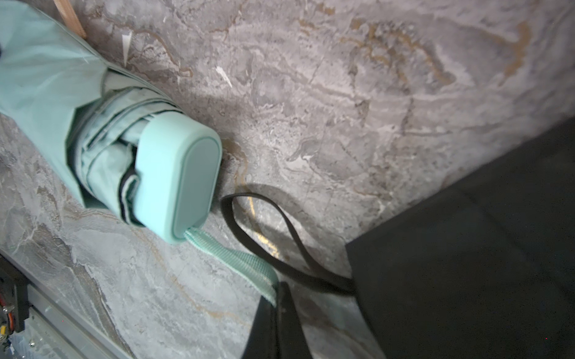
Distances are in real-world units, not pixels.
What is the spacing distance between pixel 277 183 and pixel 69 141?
0.094 m

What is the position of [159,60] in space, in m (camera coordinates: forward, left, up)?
(0.124, 0.079, 0.069)

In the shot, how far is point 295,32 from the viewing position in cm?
9.2

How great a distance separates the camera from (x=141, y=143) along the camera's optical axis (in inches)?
3.25

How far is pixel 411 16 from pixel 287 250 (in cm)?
10.3

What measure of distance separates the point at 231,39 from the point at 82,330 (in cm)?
28.5

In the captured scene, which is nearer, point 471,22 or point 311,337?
point 471,22

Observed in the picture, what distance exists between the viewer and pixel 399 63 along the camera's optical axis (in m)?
0.079

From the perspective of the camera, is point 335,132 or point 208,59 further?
point 208,59

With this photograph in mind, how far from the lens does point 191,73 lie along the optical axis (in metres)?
0.115

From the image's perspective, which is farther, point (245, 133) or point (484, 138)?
point (245, 133)

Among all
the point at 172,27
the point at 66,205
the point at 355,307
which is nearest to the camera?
the point at 355,307

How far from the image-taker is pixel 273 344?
63 mm

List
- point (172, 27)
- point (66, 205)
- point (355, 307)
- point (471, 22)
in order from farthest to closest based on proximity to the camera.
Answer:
point (66, 205) > point (172, 27) > point (355, 307) > point (471, 22)

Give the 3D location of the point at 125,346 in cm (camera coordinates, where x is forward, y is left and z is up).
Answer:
(16.7, 13.6, -13.1)

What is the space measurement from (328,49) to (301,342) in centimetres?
10.1

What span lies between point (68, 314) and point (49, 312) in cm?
4.7

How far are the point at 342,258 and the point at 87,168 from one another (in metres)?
0.118

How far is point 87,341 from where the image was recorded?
19.4 cm

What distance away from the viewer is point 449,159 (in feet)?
0.250

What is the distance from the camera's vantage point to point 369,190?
8.7 cm

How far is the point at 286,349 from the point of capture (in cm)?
6.1

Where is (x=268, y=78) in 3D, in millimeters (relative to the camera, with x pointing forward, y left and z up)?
(98, 9, 45)
